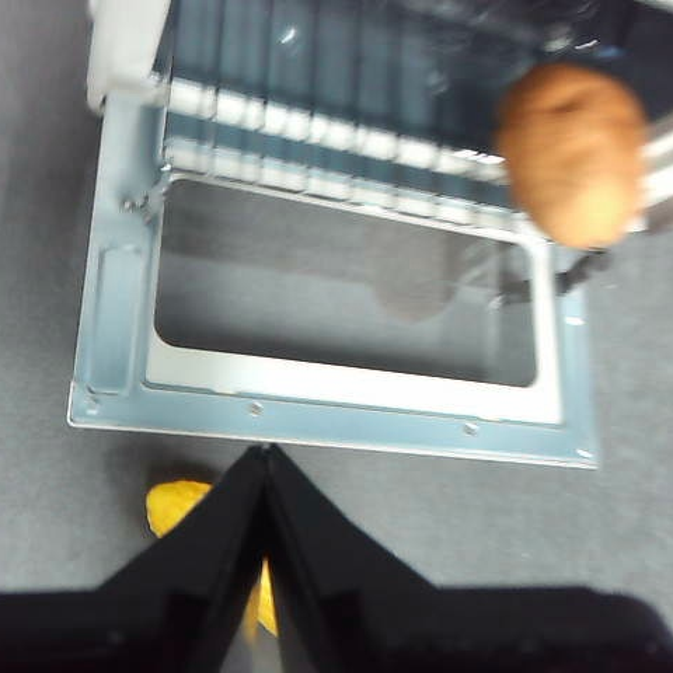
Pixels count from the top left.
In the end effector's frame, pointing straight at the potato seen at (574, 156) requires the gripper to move up.
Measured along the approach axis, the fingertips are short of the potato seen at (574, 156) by 19 centimeters.
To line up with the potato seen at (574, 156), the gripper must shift right.
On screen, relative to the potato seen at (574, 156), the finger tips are lower.
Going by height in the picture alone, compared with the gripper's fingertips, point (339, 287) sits higher.
